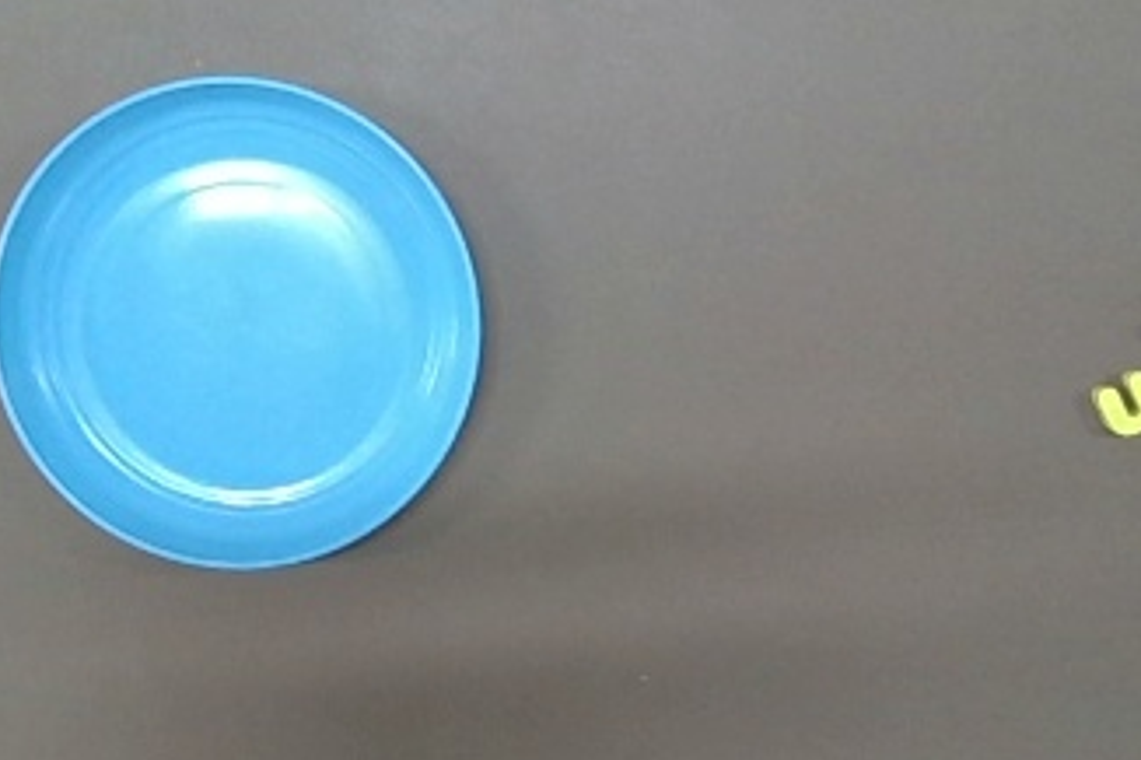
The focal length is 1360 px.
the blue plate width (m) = 0.199
